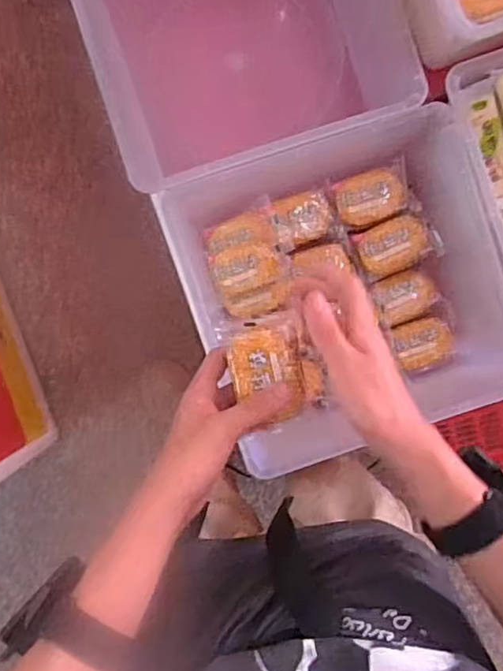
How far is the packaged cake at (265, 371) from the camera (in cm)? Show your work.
Edge pixels: (274, 322), (274, 424)
Actual size ≈ 8.2 cm
Size in the image = 424 - 322 = 102 px
Focal length ≈ 600 px
Distance = focal length * actual size / size in the image = 600 * 8.2 / 102 = 48.2 cm
